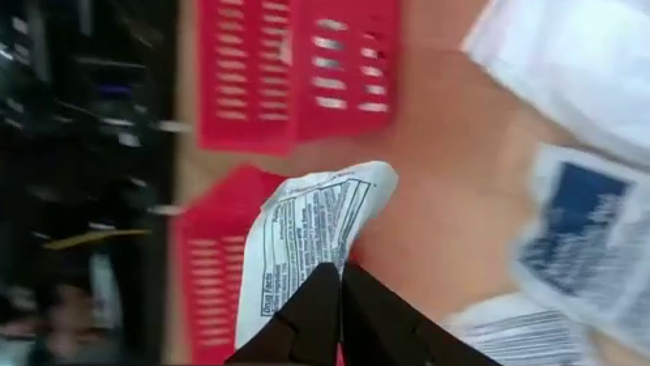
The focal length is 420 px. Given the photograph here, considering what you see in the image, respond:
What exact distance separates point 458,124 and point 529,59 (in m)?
0.034

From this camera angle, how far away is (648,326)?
11.2 cm

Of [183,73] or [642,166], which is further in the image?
[183,73]

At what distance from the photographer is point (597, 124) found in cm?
11.9

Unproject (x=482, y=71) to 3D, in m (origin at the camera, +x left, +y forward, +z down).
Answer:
(-0.055, 0.155, -0.039)

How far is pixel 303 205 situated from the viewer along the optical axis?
13.1 centimetres

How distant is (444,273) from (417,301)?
21 millimetres

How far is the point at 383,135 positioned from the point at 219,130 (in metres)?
0.096

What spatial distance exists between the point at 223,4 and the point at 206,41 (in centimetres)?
2.2

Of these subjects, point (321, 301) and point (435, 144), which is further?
point (435, 144)

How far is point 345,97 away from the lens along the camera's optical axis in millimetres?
172

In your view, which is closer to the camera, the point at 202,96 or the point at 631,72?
the point at 631,72

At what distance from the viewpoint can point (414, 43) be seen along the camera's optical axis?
18.2cm

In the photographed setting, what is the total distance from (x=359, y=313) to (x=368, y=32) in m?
0.128

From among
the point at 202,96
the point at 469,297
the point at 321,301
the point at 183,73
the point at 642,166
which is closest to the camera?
the point at 321,301

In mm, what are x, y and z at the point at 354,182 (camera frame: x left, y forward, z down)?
(-9, 128, 0)

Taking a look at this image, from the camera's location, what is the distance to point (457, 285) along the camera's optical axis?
0.164 meters

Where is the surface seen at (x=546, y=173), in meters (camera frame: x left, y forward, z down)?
(-0.068, 0.134, -0.003)

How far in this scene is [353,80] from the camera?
172 mm

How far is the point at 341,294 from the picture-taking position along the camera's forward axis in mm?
86

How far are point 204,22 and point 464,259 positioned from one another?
0.181 meters

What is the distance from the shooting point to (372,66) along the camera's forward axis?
177 mm

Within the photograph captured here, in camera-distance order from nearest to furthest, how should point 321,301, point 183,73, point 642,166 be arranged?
point 321,301, point 642,166, point 183,73
